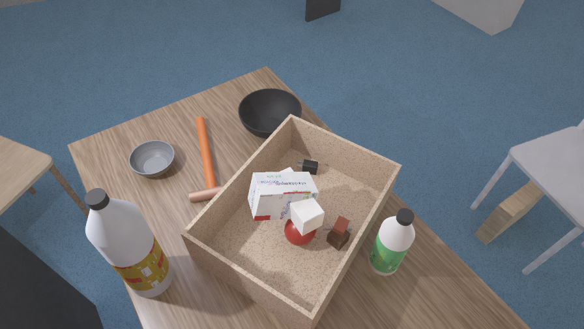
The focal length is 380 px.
**Estimate how far the spot at pixel (264, 95) lies from the spot at pixel (346, 179) in the physical scene. Round it. Spell it out.**
Thirty-five centimetres

**Estimate how far the bottle at (127, 243) lies from the bowl at (152, 158) in the physical scene. Round it. Spell it out.**
Forty-three centimetres

**Estimate how far the hammer at (206, 166) lies from the box at (279, 193) in the physical scene. Round it. Spell it out.**
Thirty centimetres

